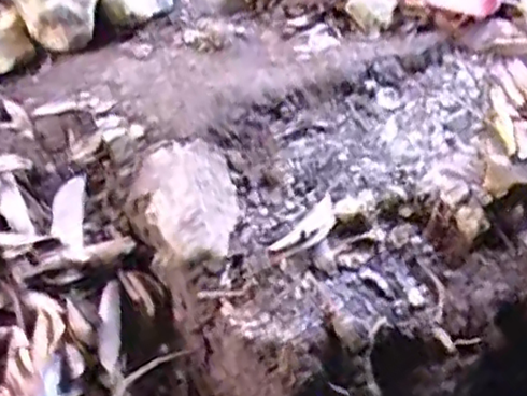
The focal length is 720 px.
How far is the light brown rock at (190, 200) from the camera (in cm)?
74.6
